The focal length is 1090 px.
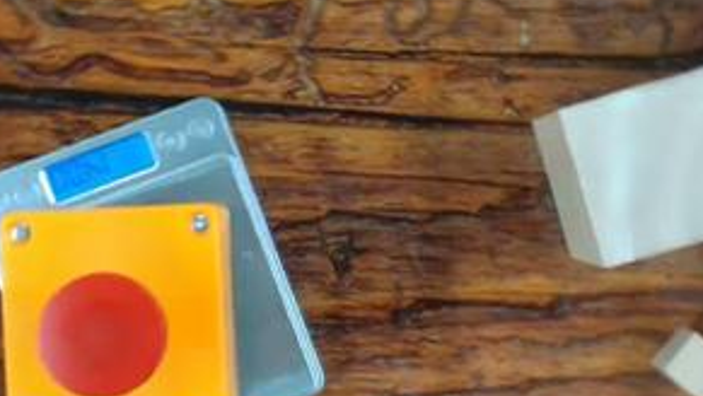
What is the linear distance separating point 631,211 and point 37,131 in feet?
0.773

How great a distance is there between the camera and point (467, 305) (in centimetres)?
44.3

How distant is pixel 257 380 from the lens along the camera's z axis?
43.0 centimetres

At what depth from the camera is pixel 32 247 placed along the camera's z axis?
360 millimetres

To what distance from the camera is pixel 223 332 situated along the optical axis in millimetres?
364

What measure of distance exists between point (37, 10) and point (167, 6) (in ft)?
0.171

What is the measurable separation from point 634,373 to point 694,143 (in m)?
0.110

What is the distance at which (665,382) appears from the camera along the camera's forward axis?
443 mm

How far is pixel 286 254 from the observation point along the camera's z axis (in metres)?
0.444

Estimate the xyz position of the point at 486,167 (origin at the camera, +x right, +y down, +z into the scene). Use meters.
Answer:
(0.055, -0.012, 0.444)

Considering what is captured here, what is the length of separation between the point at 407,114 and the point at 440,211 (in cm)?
4.2

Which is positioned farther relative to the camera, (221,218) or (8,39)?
(8,39)

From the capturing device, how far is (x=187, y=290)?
1.189 ft

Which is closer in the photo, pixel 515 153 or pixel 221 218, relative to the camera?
pixel 221 218

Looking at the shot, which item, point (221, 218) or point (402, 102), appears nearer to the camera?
point (221, 218)

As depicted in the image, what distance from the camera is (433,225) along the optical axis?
1.455 ft

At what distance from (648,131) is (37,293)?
0.215 m

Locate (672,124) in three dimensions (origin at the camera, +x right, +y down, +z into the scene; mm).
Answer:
(113, -26, 382)

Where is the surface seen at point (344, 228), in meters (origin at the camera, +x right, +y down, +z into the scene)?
(-0.003, 0.012, 0.444)

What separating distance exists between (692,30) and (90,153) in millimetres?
247

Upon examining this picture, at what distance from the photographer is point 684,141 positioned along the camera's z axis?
0.382 metres
